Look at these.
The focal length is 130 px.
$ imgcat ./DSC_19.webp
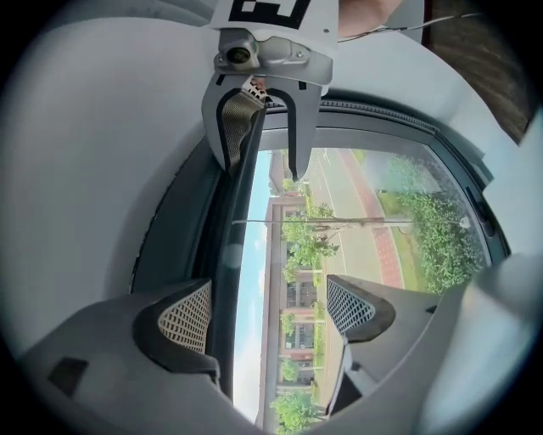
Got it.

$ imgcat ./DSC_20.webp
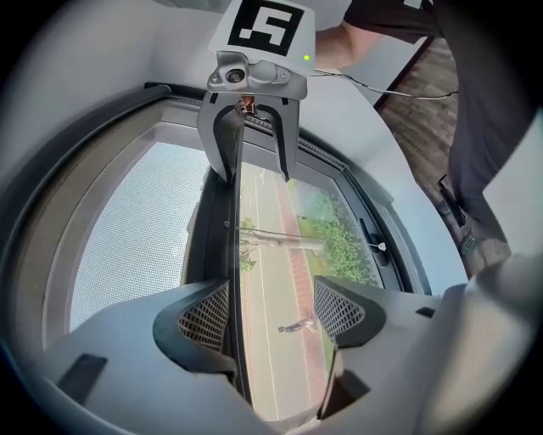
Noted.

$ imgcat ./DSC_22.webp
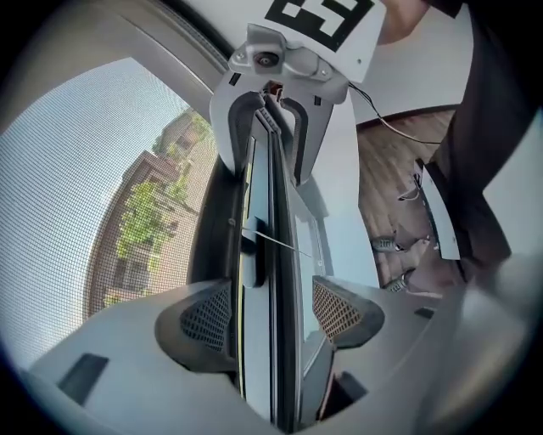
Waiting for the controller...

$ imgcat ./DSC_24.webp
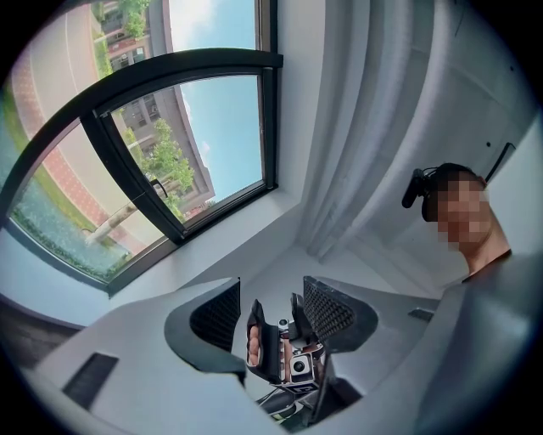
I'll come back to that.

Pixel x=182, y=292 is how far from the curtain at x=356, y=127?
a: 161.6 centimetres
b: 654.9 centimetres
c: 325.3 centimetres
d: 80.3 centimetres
d
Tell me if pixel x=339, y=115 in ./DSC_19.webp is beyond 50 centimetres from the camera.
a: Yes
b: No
b
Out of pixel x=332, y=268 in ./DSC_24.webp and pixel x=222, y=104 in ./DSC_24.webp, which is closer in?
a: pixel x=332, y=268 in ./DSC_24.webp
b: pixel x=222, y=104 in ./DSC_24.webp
b
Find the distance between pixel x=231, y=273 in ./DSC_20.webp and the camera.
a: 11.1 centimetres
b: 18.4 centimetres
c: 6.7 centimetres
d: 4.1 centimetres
a
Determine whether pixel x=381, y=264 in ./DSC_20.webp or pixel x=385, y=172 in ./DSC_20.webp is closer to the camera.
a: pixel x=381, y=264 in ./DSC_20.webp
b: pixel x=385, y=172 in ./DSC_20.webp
a
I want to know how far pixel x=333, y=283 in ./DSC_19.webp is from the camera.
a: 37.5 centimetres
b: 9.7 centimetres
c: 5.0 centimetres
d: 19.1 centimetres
b
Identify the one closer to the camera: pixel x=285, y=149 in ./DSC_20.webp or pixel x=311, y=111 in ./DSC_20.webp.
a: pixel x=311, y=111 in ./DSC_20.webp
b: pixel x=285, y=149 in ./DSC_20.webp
b
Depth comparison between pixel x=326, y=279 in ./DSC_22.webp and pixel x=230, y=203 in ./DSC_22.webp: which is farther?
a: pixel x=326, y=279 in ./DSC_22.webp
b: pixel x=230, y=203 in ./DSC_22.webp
b
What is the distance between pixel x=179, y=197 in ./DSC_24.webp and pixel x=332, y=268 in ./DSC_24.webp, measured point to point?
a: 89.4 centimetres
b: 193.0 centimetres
b
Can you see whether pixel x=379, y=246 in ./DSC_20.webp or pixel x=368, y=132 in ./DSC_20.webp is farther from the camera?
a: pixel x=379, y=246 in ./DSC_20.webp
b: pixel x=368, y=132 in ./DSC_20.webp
b
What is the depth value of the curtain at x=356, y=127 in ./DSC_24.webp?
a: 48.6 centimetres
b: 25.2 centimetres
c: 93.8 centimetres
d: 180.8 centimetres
a
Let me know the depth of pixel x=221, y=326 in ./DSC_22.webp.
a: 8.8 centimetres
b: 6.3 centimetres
a
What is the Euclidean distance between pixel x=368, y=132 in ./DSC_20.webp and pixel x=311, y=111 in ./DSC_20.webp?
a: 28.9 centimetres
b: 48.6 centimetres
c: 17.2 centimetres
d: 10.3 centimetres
a
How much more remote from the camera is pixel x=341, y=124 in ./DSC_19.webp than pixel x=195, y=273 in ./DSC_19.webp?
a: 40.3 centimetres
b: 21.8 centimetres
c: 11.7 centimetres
b
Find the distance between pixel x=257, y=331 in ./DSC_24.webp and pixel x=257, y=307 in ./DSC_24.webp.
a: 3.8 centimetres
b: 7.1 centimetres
a
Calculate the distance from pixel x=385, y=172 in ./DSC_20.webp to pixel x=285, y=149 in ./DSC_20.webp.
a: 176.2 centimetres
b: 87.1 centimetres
b
